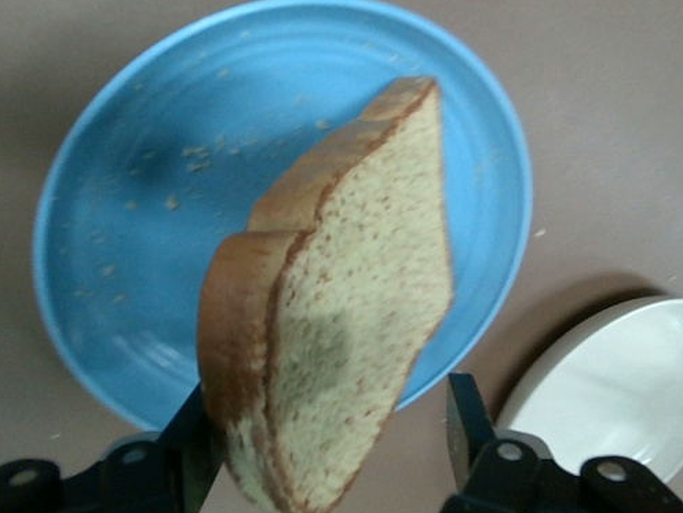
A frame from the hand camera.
<question>Which way, up or down in its own camera frame, should the end effector shift to point directly at the slice at (342, 315)?</question>
<answer>That's a move up.</answer>
<question>What's the distance to the slice at (342, 315) from the camera position (inches)?</question>
<answer>Somewhere near 6.2 inches.</answer>
